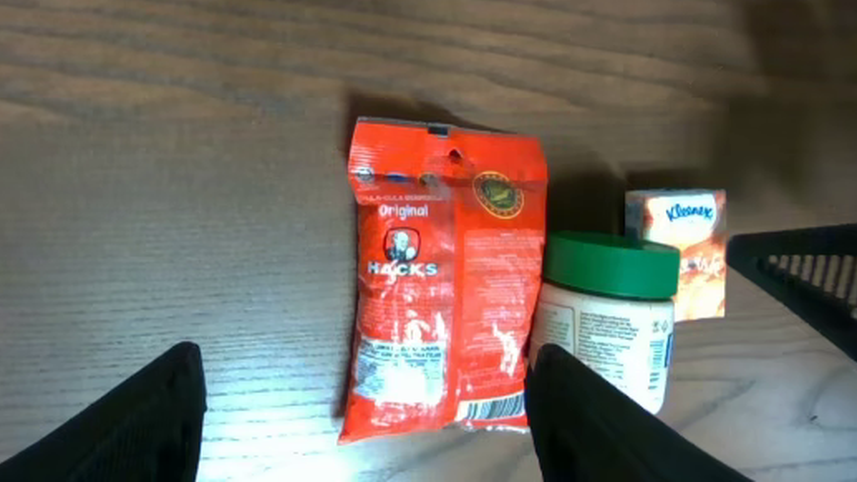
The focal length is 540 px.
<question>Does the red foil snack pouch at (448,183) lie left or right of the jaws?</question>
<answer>right</answer>
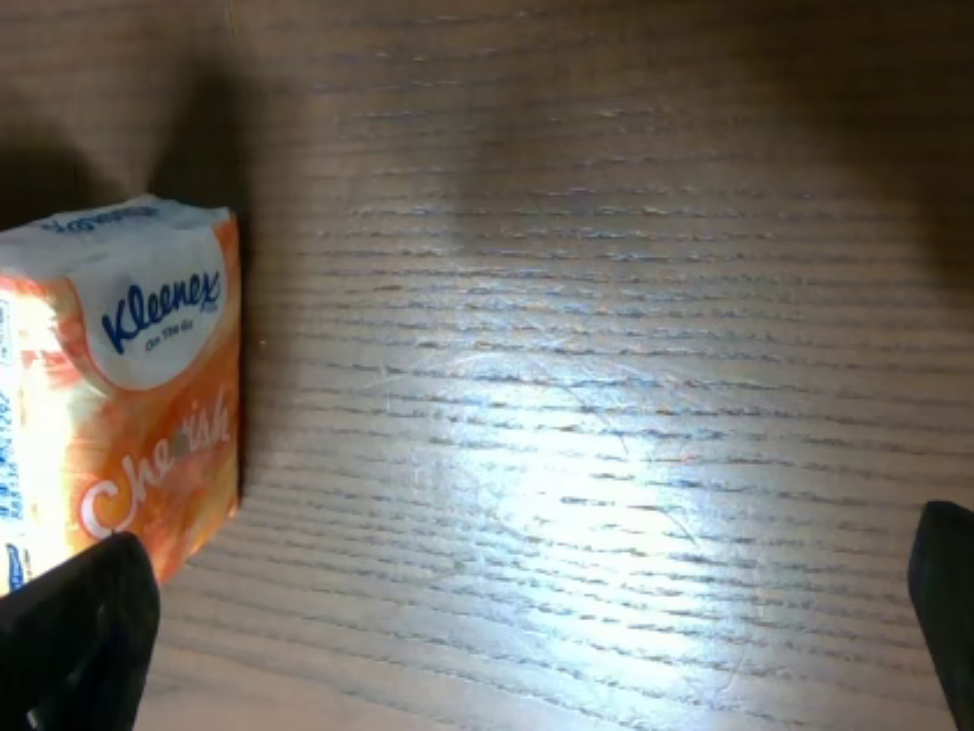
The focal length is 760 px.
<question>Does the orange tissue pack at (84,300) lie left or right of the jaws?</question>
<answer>left</answer>
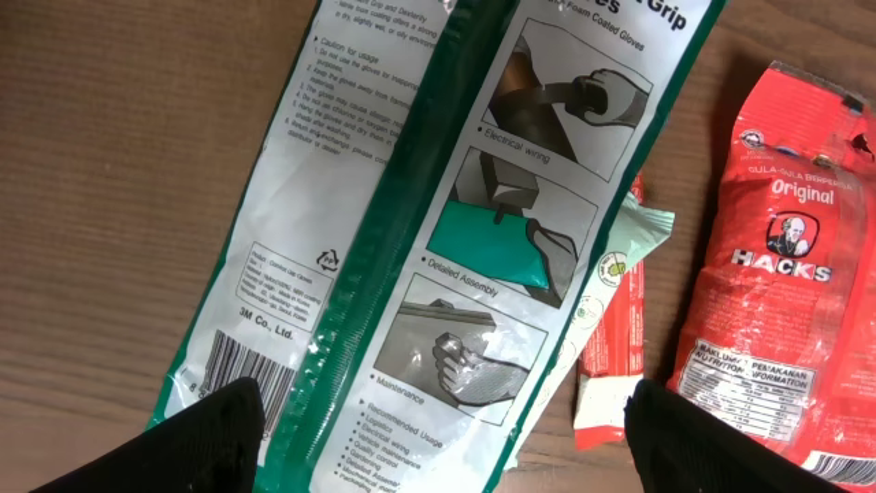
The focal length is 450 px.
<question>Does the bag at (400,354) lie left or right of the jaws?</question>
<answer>left</answer>
